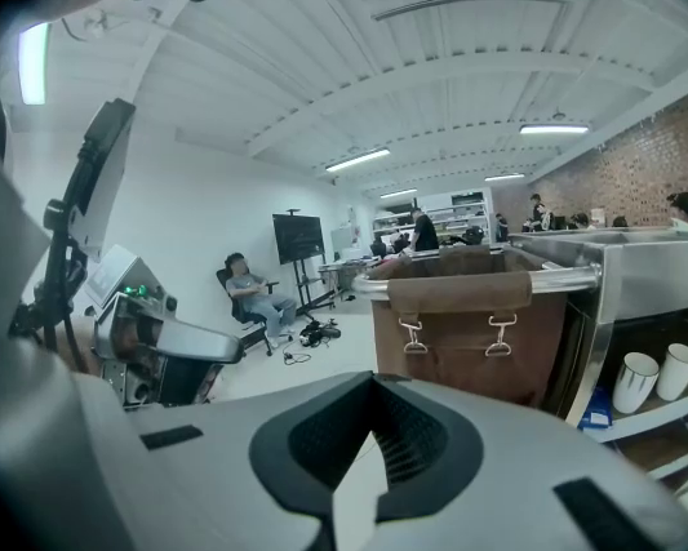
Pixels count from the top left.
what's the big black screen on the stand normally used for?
it's used for showing videos, slides or other content.

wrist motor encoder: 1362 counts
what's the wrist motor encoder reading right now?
1362 counts

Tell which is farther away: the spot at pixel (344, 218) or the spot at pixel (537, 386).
I'd go with the spot at pixel (344, 218).

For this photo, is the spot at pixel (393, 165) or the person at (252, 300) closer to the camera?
The person at (252, 300) is closer.

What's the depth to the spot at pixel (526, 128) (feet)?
Roughly 7 ft from the viewpoint.

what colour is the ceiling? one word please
white

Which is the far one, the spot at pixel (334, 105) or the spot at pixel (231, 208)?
The spot at pixel (231, 208) is further away.

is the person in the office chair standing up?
no, they're sitting

